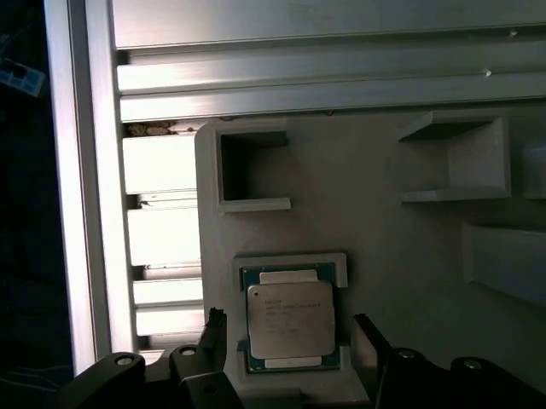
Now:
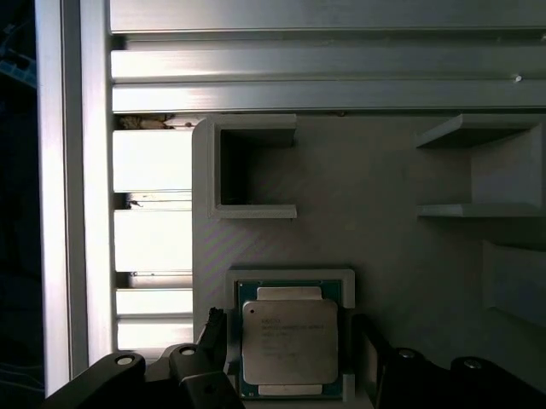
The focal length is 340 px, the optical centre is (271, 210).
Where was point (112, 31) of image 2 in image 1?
[117, 47]
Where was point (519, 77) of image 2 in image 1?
[489, 72]
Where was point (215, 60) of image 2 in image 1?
[212, 70]
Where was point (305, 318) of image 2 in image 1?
[304, 298]
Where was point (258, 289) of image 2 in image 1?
[261, 274]
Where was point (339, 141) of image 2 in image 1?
[328, 138]
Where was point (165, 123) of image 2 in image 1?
[169, 129]
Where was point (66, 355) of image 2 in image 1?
[91, 343]
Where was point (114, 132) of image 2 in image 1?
[124, 139]
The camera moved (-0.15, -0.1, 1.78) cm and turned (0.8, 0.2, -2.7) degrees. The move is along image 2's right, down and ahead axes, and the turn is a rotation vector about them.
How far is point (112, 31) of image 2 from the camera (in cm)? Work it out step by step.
Same point in image 1: (117, 47)
Lens distortion: small
Corrected for the turn = (117, 47) rotated by (-0.8, -0.2, 2.7) degrees = (124, 46)
Disparity in y = 46 − 31 = 15 px
Pixels from centre = 46 − 210 = -164 px
Depth = (focal length × move down − pixels from centre × move ahead) / disparity = (340 × (-0.1) − (-164) × 1.78) / 15 = (-34 − (-291.92)) / 15 = 257.92 / 15 = 17.2 cm
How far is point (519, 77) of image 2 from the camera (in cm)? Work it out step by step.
Same point in image 1: (489, 72)
Lens distortion: small
Corrected for the turn = (489, 72) rotated by (-0.8, -0.2, 2.7) degrees = (492, 88)
Disparity in x = 492 − 519 = -27 px
Pixels from centre = 492 − 271 = 221 px
Depth = (focal length × move right − pixels from centre × move ahead) / disparity = (340 × (-0.15) − 221 × 1.78) / (-27) = (-51 − 393.38) / (-27) = -444.38 / (-27) = 16.5 cm
